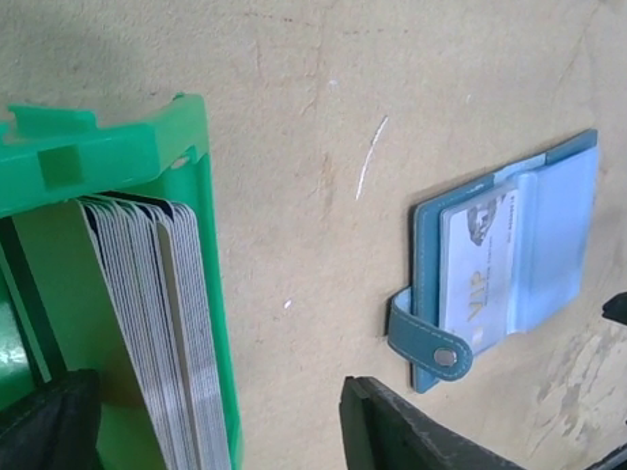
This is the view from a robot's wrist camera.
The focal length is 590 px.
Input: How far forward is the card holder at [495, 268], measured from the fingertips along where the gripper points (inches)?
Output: 5.0 in
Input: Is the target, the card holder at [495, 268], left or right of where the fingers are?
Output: Right
